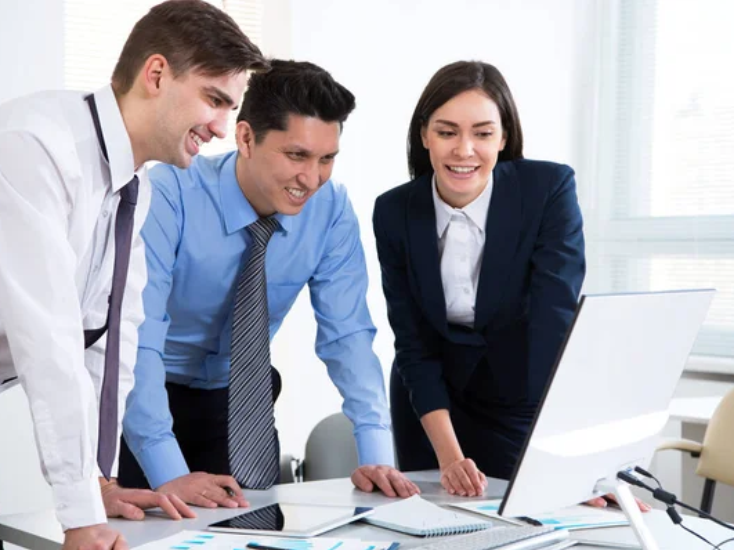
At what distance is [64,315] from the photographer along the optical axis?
4.46 feet

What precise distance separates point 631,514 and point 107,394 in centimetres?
84

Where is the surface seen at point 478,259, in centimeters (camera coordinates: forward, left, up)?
(228, -26, 4)

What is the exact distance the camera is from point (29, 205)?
53.3 inches

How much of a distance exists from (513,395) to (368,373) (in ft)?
1.14

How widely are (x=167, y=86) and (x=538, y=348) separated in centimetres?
95

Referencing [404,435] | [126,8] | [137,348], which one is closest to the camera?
[137,348]

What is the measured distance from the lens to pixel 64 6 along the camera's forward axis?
3310mm

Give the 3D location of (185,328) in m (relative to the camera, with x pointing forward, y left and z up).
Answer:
(2.24, 0.41, -0.12)

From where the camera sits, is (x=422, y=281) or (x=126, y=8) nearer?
(x=422, y=281)

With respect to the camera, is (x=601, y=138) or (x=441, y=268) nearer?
(x=441, y=268)

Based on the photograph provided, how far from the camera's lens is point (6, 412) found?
10.4 ft

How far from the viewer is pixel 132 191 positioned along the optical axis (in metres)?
1.63

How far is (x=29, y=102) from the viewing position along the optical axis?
150 centimetres

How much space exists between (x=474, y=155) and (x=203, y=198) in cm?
61

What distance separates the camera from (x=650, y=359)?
1332mm

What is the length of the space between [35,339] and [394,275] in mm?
1091

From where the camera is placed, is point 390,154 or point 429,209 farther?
point 390,154

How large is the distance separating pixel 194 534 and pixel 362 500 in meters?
0.39

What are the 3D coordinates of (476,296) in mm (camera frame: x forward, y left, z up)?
(2246, -249, -49)

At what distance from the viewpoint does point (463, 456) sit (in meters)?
2.22

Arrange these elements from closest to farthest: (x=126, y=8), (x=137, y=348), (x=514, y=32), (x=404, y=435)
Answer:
(x=137, y=348) → (x=404, y=435) → (x=126, y=8) → (x=514, y=32)

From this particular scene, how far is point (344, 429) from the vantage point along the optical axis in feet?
9.52
